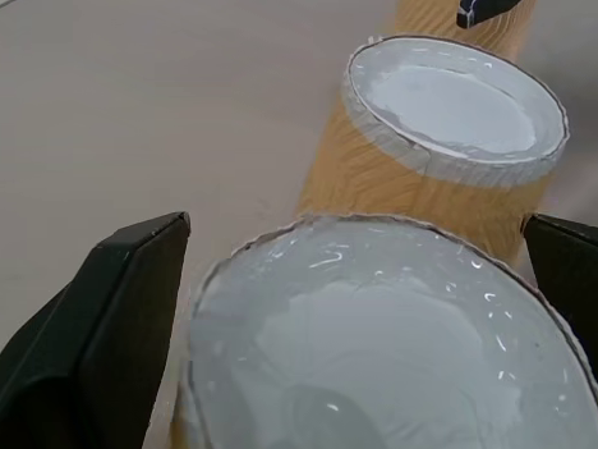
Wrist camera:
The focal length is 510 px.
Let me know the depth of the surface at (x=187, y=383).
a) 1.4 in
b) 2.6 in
b
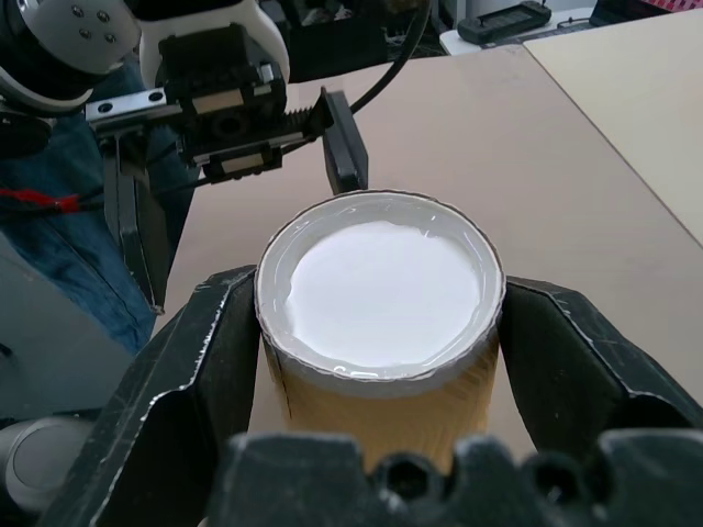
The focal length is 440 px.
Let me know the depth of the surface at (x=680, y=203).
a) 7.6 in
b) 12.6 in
b
